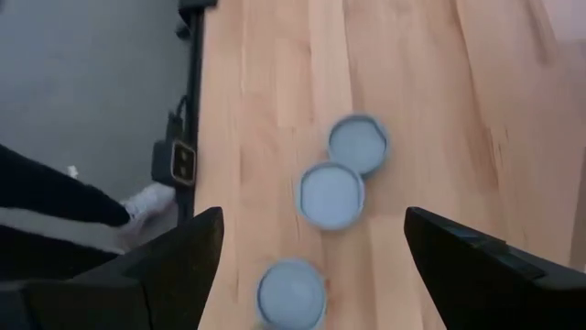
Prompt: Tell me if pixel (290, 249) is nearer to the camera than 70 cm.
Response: yes

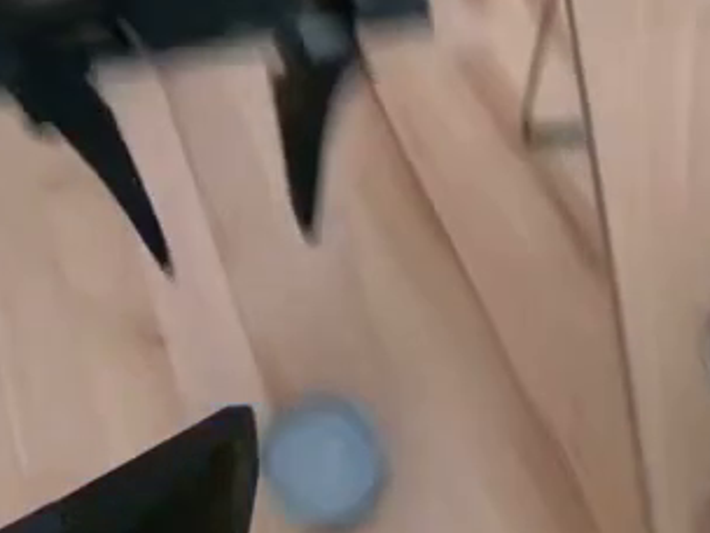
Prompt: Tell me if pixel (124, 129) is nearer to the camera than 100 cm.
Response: yes

